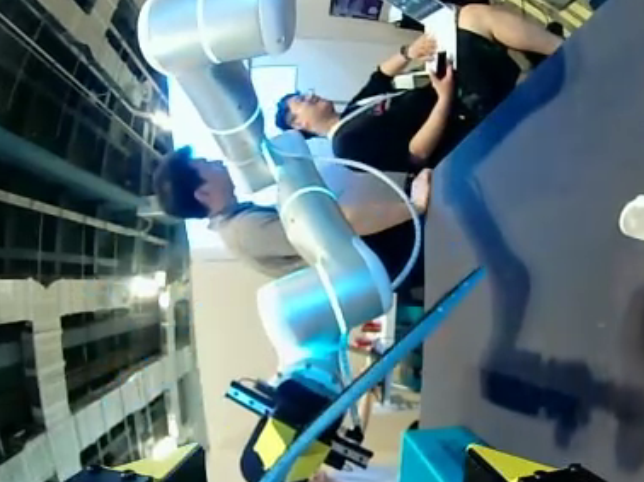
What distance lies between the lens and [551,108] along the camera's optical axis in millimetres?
436

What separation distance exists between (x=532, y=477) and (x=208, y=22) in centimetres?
44.9

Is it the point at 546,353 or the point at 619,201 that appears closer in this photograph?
the point at 619,201

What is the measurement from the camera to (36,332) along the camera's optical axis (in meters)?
3.131

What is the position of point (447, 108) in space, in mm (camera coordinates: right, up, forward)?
(435, 496, 1186)

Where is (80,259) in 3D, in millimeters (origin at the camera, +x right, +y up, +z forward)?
(-3260, -85, 4111)

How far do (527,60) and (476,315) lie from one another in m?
1.123

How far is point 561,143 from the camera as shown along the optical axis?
41.9 centimetres

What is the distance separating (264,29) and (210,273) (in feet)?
7.041

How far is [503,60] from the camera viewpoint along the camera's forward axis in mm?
1131

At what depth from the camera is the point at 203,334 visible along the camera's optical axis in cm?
235.8

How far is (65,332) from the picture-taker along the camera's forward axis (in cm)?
365.1

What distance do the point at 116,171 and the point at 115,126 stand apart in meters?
0.710

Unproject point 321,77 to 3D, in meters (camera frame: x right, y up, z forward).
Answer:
(-0.014, 1.123, 2.280)

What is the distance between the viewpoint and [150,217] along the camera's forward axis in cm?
562.9

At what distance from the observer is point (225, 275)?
2.345 m

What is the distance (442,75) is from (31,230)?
436.9 centimetres

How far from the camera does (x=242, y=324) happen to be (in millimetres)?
2371

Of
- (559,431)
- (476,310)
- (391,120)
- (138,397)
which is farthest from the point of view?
(138,397)

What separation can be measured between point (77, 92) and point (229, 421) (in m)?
4.629

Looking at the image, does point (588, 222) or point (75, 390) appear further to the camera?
point (75, 390)

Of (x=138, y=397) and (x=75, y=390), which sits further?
(x=138, y=397)

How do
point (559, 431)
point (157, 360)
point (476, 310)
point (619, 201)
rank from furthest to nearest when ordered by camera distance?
1. point (157, 360)
2. point (476, 310)
3. point (559, 431)
4. point (619, 201)
